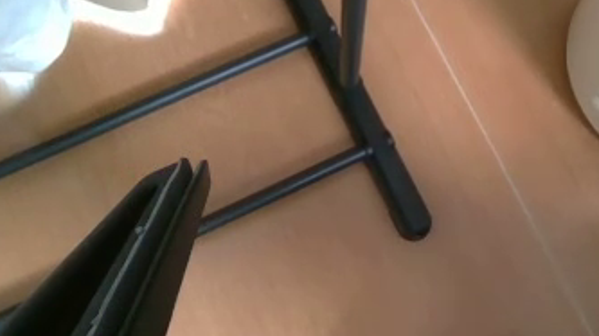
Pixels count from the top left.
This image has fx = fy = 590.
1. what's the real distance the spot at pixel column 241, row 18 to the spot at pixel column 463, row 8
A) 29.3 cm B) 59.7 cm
A) 29.3 cm
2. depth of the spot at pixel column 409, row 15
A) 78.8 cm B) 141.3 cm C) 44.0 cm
A) 78.8 cm
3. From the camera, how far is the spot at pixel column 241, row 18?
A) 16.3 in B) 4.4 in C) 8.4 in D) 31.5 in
D) 31.5 in
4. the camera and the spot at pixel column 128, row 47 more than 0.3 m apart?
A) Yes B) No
A) Yes
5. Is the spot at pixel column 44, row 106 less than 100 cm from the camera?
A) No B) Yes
B) Yes
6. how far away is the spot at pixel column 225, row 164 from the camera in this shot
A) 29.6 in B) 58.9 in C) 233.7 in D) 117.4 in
A) 29.6 in
